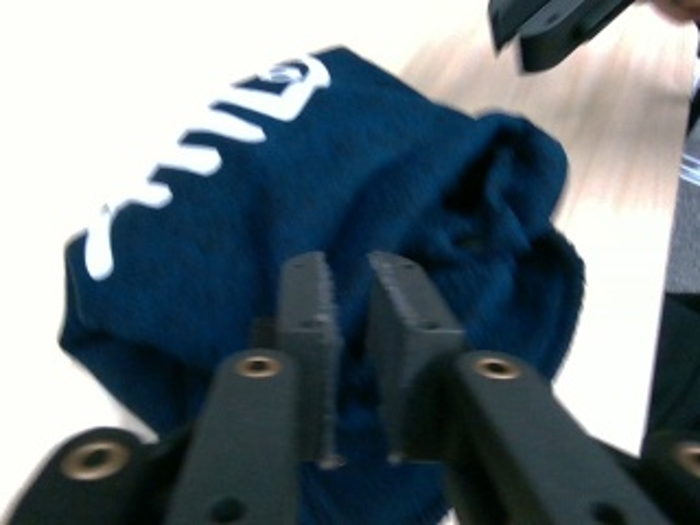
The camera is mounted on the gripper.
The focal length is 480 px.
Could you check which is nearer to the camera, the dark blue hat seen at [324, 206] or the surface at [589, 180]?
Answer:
the dark blue hat seen at [324, 206]
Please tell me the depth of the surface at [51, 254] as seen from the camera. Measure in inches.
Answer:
8.1 in
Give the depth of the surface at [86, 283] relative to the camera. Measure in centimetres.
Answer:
15.8 cm
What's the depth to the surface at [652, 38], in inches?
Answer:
14.3 in
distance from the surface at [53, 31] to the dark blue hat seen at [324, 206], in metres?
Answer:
0.240 m
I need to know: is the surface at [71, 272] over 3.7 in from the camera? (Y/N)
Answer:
Y
